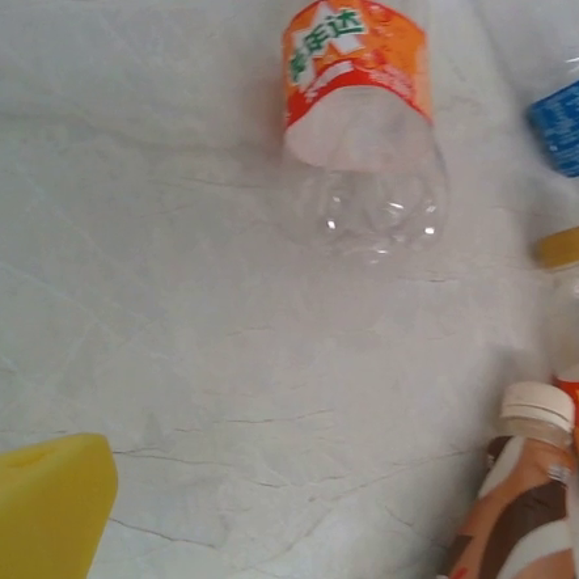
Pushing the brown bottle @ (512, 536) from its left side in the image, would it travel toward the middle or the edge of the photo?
the edge
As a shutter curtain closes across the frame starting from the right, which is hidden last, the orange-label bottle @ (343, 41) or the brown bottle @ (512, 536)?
the orange-label bottle
